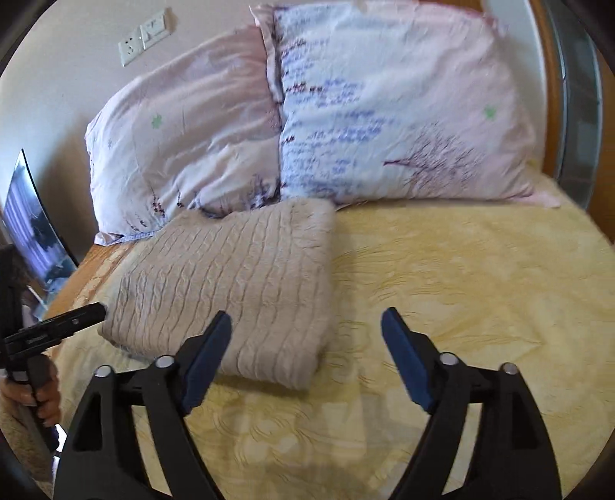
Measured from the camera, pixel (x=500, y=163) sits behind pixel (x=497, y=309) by 6 centimetres.
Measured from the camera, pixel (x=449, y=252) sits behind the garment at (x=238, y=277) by 3 centimetres.
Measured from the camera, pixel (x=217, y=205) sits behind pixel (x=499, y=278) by 18 centimetres.
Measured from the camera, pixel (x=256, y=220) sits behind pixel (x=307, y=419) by 12 centimetres.
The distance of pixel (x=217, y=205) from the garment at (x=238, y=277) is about 21 centimetres.
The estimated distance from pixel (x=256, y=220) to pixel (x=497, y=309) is 25 centimetres.
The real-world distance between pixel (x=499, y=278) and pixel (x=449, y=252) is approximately 6 centimetres.
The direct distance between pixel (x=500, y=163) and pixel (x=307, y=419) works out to 34 centimetres.
